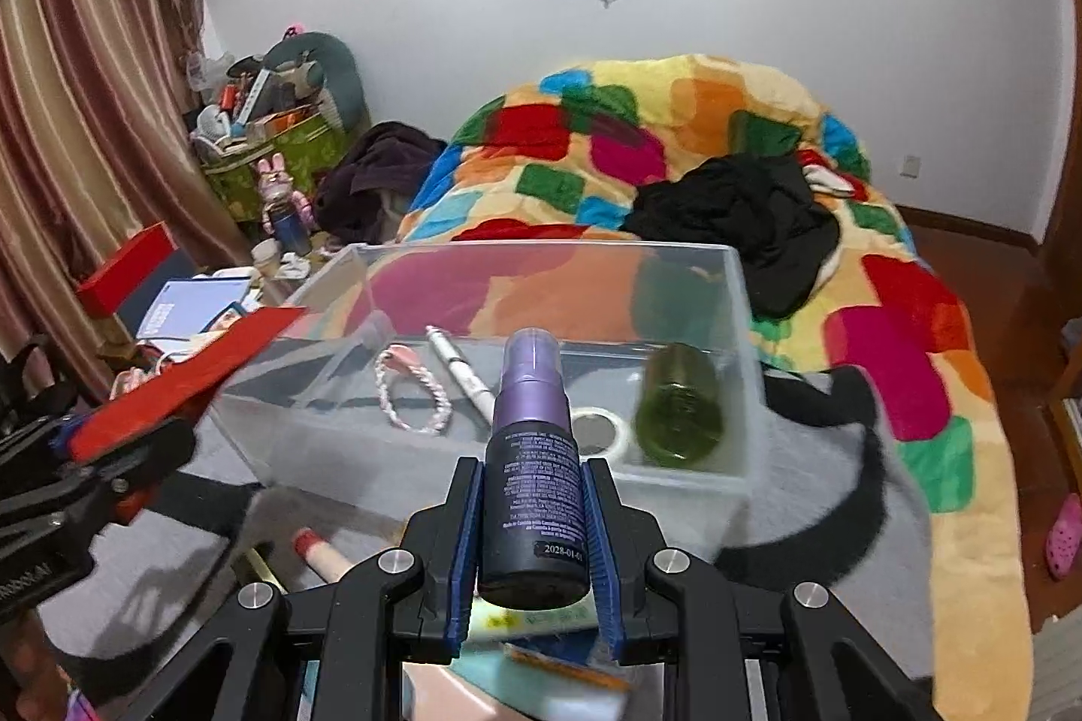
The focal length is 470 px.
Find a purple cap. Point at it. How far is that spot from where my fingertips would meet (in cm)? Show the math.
Where the fingertips would meet: pixel (529, 487), depth ≈ 12.9 cm
Purple cap: pixel (532, 392), depth ≈ 12.8 cm
Ahead = object depth - fingertip depth = 12.8 - 12.9 = -0.1 cm
Right of the fingertips ≈ 0.1 cm
Down from the fingertips ≈ -2.7 cm
Distance = √(ahead² + right² + down²) = √((-0.1)² + 0.1² + (-2.7)²) = 2.7 cm
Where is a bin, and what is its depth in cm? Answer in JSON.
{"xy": [747, 342], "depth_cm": 17.6}
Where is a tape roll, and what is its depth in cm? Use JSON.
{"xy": [596, 432], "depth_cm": 21.5}
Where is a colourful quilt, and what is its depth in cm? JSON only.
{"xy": [687, 140], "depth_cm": 71.4}
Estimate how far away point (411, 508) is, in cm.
20.2
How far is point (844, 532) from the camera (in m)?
0.17
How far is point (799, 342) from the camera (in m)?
0.45
